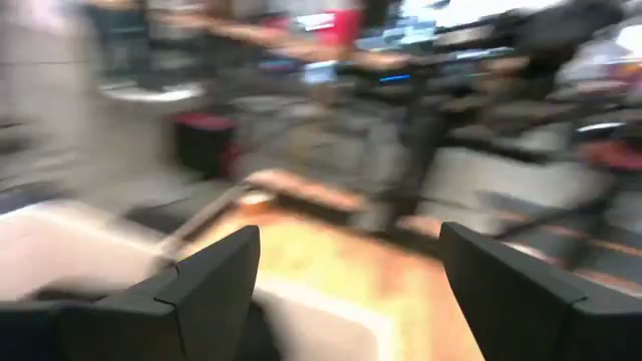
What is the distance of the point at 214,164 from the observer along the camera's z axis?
2.271m

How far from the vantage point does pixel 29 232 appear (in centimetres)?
31.6

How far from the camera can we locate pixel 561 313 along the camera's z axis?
61 mm

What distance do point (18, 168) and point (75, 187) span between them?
0.396 metres

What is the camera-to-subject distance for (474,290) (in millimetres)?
91

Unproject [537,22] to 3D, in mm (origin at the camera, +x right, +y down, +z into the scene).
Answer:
(217, -164, 327)

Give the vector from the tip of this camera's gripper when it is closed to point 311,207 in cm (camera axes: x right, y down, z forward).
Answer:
(-3.9, 3.7, 66.0)

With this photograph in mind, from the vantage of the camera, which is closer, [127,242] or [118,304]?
[118,304]

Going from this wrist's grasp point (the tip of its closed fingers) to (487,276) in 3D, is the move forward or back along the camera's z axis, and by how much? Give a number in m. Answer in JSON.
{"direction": "back", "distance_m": 0.025}

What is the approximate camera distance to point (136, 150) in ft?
7.841

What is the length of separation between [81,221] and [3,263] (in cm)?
7.3

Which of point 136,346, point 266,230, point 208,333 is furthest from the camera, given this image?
point 266,230

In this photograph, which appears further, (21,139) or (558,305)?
(21,139)

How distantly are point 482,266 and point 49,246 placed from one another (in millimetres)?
416

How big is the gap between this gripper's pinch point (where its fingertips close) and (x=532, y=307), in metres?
0.054

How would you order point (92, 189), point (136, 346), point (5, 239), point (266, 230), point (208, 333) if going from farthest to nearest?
point (92, 189) > point (266, 230) > point (5, 239) > point (208, 333) > point (136, 346)

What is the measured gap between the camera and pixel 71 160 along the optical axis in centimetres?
210.6

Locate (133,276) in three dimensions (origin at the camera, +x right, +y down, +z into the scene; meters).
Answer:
(-0.200, 0.098, 0.339)

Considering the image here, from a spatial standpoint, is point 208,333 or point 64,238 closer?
point 208,333

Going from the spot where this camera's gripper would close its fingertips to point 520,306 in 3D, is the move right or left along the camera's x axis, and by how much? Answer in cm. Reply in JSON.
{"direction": "right", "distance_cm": 3.4}

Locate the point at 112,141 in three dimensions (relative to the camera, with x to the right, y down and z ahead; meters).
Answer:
(-1.590, -0.313, 2.428)

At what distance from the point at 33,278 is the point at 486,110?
50.6 centimetres

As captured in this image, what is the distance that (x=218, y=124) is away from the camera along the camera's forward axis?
2.213 metres

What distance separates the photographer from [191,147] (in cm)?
225.1

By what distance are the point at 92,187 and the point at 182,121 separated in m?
0.663

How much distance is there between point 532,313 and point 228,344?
72 millimetres

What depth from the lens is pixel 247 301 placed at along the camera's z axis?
0.095m
